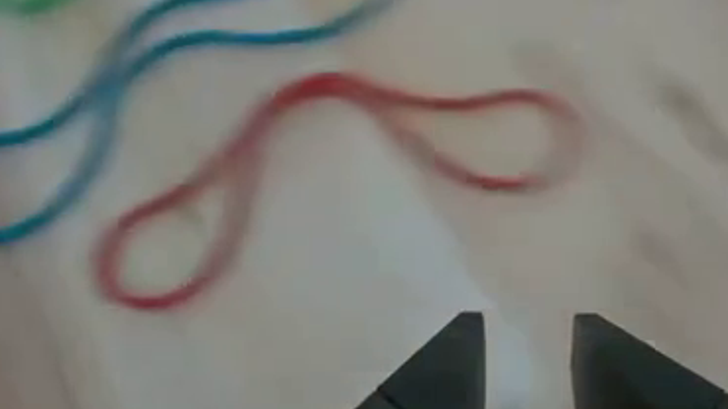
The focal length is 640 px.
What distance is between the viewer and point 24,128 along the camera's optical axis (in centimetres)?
19.6

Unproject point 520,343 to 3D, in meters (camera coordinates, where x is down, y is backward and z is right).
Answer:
(0.034, -0.154, 0.039)

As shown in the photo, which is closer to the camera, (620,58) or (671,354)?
(671,354)

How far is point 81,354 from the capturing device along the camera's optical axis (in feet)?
0.543

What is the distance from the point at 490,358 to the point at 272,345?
0.054 m

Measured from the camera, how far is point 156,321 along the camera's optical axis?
16.7cm

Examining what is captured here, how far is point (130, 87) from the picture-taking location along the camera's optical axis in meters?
0.199

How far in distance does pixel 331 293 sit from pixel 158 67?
0.292 ft

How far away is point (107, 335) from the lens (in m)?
0.167

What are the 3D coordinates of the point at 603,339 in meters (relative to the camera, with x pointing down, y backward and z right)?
(0.020, -0.089, 0.035)

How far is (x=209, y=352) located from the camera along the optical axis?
0.532ft

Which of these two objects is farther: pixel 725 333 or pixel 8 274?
pixel 8 274

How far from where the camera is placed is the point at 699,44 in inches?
7.38

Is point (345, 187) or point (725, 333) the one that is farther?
point (345, 187)

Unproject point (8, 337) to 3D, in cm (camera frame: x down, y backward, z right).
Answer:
(3.3, -17.0, -8.5)

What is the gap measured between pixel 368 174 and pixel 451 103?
33 mm

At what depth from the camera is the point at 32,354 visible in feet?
0.548

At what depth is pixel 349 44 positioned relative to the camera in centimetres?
19.9

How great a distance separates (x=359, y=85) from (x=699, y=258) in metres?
0.108

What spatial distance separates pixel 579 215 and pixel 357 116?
0.069m

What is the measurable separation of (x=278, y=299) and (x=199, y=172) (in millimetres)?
44
